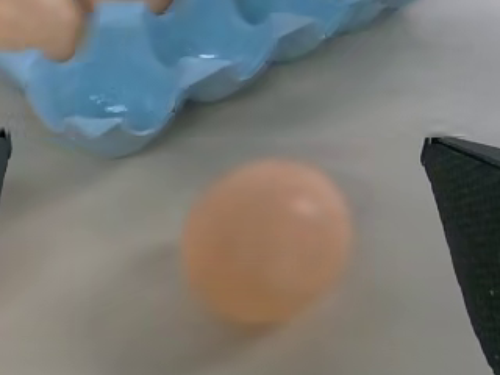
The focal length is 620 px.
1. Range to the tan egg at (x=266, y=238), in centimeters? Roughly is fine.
It's 14 centimeters away.
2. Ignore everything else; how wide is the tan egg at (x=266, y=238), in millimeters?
I'd say 41 millimeters.
